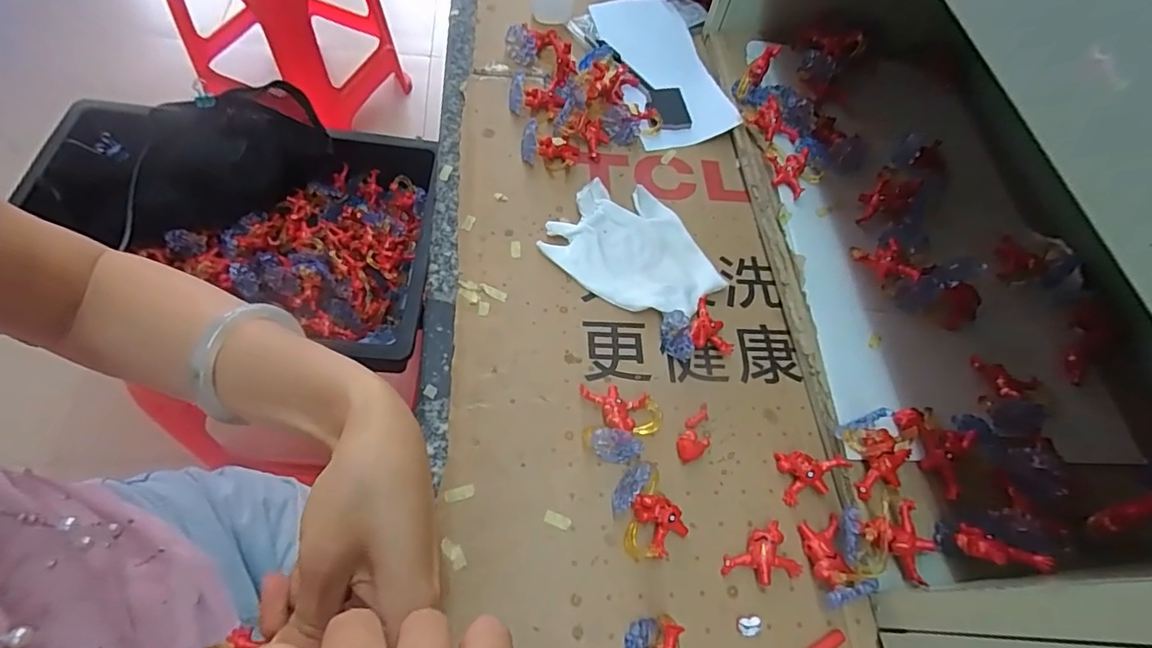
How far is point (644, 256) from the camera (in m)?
0.424
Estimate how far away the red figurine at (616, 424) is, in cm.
35.9
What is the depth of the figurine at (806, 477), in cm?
35.7
